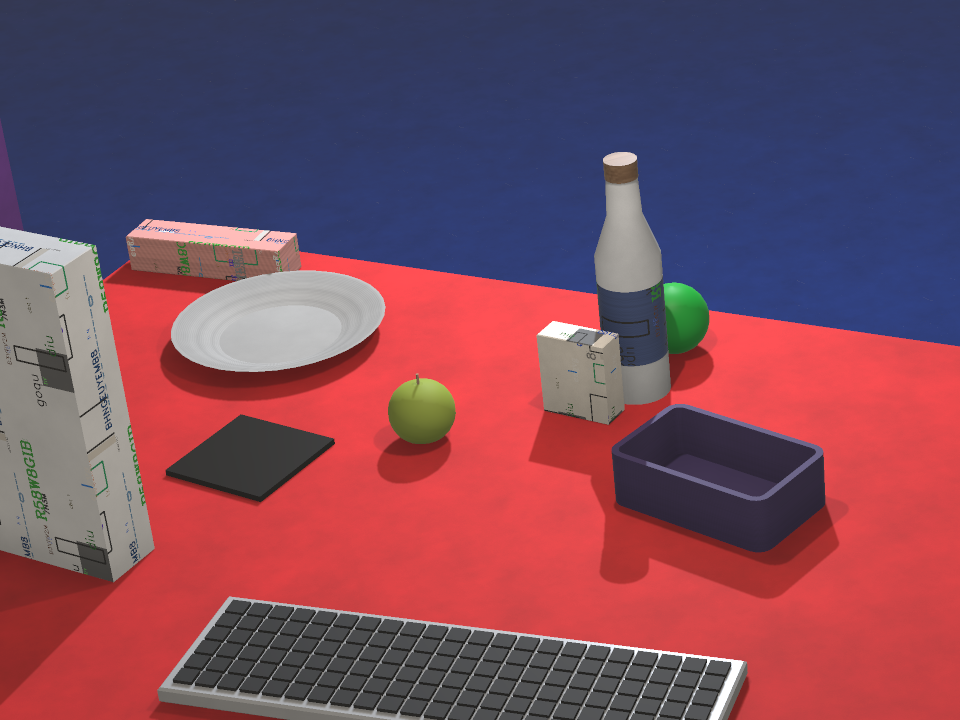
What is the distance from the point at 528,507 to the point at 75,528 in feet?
1.25

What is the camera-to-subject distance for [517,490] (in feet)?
6.94

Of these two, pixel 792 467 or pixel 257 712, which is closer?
pixel 257 712

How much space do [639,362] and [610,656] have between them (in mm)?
415

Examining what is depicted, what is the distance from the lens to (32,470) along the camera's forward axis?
6.689ft

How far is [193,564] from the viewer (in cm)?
206.3

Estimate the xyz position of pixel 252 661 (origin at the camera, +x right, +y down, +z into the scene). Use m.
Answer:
(-0.177, 0.234, 1.903)

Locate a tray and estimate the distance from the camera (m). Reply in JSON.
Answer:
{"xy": [719, 477], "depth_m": 2.095}

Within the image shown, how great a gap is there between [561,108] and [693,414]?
243.9 centimetres

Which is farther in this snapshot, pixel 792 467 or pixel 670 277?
pixel 670 277

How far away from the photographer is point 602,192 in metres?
4.15

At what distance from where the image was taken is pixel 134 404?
2.32 metres

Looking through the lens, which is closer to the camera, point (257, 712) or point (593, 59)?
point (257, 712)

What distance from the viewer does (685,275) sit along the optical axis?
3.85 m

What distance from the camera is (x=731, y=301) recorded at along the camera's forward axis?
3.75 metres

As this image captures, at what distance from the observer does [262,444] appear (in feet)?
7.28

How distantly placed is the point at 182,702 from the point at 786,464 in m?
0.55

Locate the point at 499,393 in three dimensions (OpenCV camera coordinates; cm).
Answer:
(1.8, 3.1, 227.0)

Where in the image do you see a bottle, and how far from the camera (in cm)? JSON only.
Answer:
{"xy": [632, 285], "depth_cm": 216.8}
